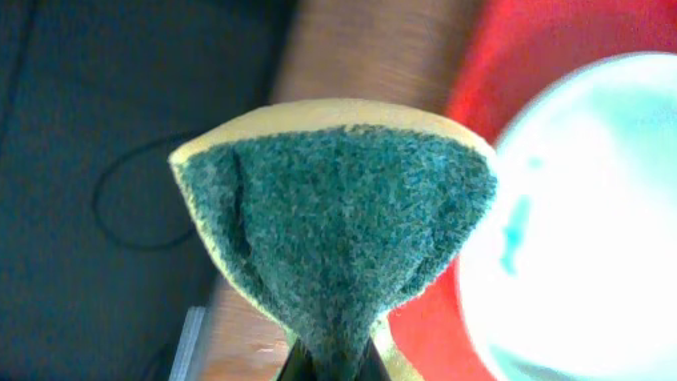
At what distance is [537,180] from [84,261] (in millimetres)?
220

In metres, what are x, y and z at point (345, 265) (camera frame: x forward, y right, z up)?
(0.071, 0.001, -0.012)

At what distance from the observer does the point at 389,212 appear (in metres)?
0.07

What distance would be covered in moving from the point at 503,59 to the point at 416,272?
0.17 m

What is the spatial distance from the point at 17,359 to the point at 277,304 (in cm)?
18.6

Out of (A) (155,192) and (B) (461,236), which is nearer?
(B) (461,236)

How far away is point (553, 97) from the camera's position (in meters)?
0.22

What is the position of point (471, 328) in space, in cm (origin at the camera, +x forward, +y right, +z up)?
(22.4, 6.9, -7.2)

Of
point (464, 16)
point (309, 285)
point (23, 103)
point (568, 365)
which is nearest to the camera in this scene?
point (309, 285)

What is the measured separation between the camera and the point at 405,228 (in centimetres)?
7.2

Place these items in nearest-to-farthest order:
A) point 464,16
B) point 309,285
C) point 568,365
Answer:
point 309,285
point 464,16
point 568,365

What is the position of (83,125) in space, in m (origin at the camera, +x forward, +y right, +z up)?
(0.184, -0.109, 0.027)

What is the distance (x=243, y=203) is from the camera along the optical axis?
0.233 ft

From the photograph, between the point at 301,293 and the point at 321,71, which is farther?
the point at 321,71

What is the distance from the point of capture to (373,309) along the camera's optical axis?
0.07 m

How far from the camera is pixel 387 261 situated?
7.2cm

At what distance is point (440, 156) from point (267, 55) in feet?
0.47

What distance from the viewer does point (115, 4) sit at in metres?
0.18

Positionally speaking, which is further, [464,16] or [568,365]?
[568,365]

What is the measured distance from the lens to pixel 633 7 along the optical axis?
0.724 feet

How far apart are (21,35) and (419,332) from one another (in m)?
0.22

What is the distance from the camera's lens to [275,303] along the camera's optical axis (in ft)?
0.24

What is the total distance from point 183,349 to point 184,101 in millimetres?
116
